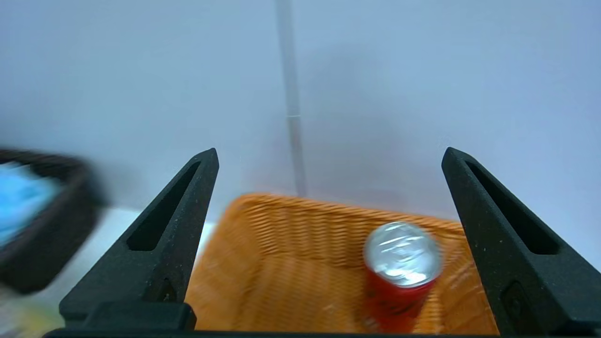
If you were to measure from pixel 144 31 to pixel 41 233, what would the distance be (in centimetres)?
27.1

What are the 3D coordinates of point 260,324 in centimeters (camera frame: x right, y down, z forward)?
(-4.6, 16.6, 33.4)

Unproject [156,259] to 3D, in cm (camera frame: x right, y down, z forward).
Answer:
(-3.6, 2.1, 7.5)

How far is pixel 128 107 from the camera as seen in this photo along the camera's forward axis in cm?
35.8

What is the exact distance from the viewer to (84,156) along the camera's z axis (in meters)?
0.436

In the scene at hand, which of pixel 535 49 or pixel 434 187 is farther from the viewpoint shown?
pixel 434 187

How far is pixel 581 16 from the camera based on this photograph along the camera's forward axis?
0.213 meters

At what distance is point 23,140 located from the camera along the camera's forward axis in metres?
0.443

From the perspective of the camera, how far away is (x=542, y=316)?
69 millimetres

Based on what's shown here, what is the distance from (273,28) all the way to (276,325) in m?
0.299

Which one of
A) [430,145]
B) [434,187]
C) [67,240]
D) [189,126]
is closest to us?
[430,145]

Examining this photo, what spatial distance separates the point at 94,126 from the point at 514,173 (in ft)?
1.602

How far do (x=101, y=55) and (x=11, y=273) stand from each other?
267 millimetres

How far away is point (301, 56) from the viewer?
0.270m

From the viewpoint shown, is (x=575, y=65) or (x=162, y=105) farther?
(x=162, y=105)

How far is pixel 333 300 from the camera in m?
0.352

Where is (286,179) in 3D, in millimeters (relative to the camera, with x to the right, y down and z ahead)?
(-20, 8, 371)

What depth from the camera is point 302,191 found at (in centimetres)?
38.0

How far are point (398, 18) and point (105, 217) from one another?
19.50 inches

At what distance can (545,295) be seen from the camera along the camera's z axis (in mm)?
69

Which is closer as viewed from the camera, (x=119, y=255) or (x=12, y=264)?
(x=119, y=255)

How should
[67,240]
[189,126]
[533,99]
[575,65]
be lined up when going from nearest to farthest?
1. [575,65]
2. [533,99]
3. [189,126]
4. [67,240]

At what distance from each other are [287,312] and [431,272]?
0.596ft
